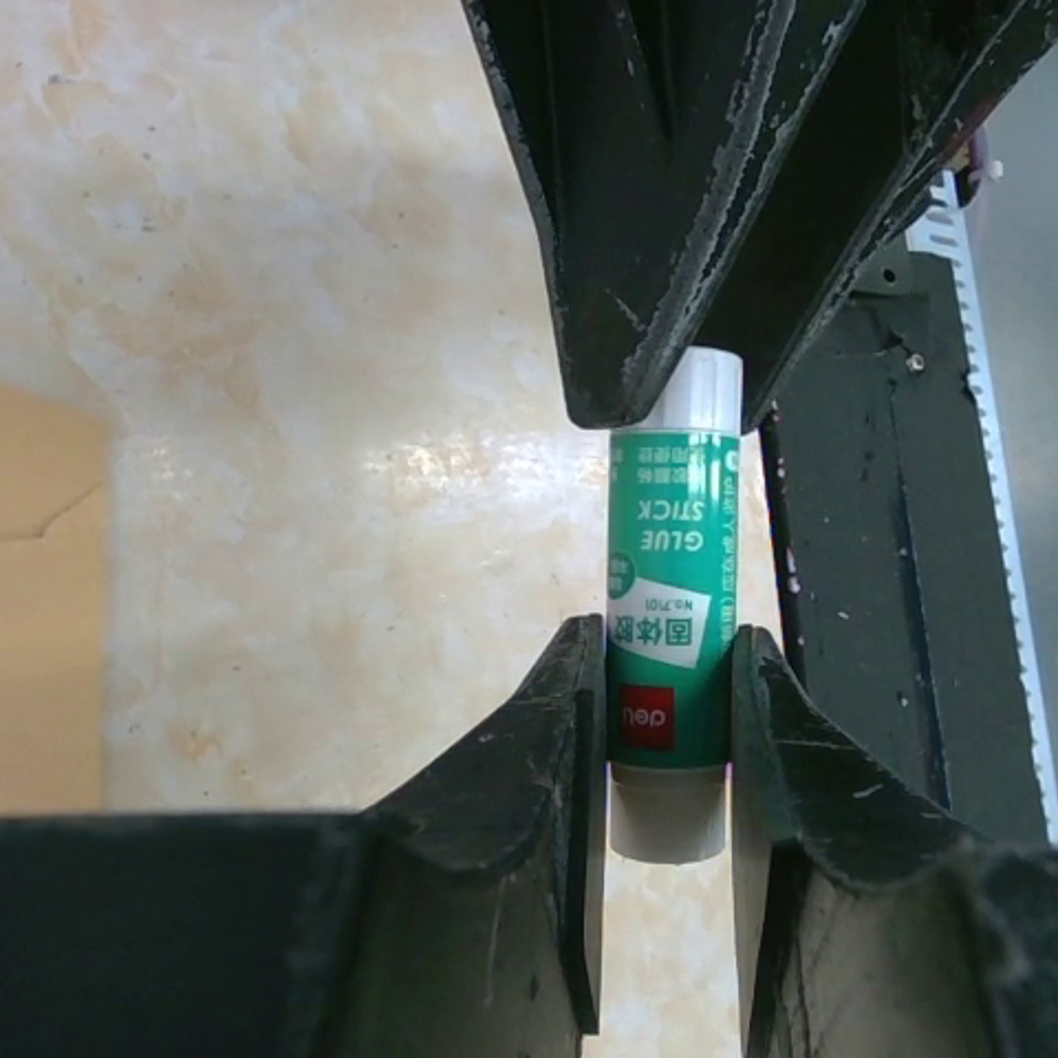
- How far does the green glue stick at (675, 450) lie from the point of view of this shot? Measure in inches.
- 5.2 in.
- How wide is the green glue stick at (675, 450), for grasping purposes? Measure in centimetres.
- 1.8 cm.
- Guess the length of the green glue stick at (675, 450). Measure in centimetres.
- 7.0 cm.
